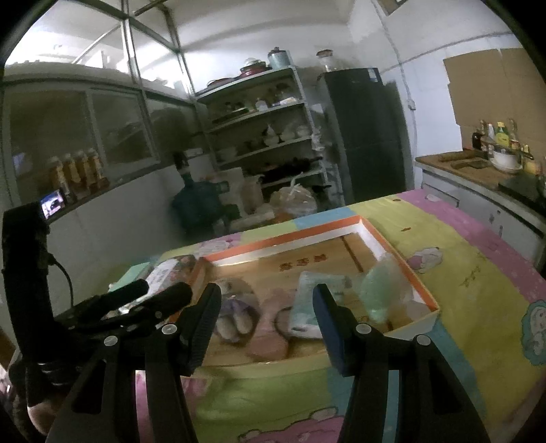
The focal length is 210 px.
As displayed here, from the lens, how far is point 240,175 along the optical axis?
1.387 meters

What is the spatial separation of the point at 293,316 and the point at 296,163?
6.424ft

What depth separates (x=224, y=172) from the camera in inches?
53.58

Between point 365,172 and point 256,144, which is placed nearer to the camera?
point 365,172

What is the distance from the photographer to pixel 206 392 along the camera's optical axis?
0.536 feet

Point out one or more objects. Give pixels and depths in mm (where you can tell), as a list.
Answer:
- colourful tablecloth (478, 290)
- purple dress (233, 306): 229 mm
- green bag (379, 293): 175 mm
- pale blue packet (312, 303)
- pink packet (268, 341): 189 mm

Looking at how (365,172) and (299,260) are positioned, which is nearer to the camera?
(299,260)

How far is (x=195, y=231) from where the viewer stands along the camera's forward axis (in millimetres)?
1133

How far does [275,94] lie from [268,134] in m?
0.534

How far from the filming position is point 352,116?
1510 mm

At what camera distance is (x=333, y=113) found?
1573 millimetres

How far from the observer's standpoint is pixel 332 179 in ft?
6.818

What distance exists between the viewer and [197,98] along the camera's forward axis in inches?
65.26

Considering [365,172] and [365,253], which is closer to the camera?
[365,253]

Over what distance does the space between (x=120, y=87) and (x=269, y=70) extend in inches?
52.13

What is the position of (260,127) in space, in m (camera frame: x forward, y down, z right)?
(1.969, -1.083, -0.089)

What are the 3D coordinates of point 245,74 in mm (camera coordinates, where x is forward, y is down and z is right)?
(1592, -1526, -221)

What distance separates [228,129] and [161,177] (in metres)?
1.208
